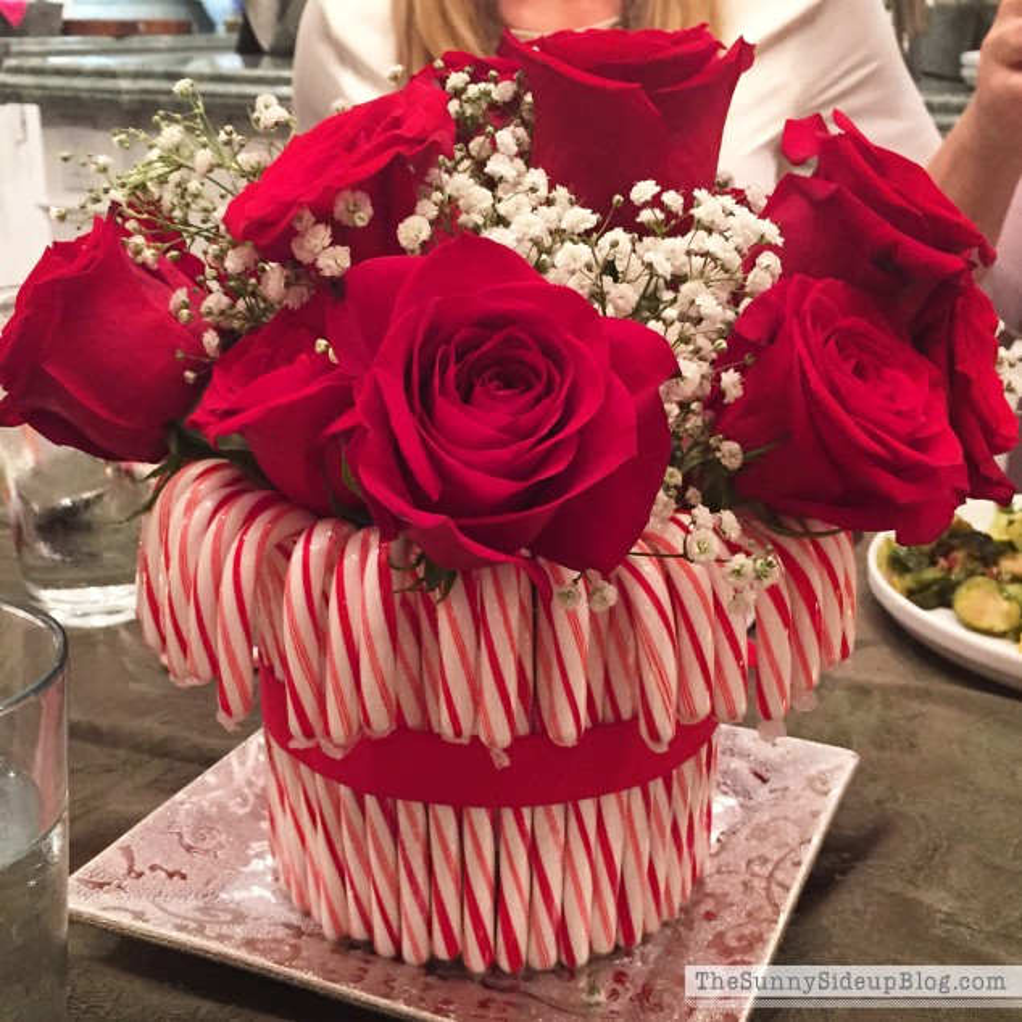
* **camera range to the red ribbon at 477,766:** 454 millimetres
